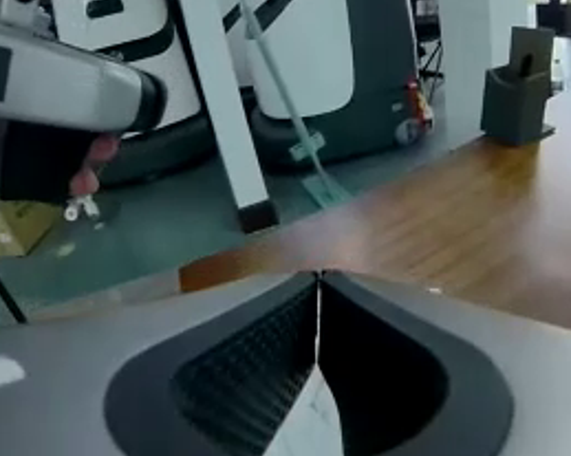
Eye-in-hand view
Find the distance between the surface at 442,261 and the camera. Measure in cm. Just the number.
29.8
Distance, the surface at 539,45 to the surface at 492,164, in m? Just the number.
0.178
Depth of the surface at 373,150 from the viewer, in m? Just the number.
1.328
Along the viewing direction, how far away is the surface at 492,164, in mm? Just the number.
389
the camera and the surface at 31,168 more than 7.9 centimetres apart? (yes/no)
yes
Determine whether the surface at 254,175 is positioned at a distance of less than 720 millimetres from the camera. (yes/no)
no
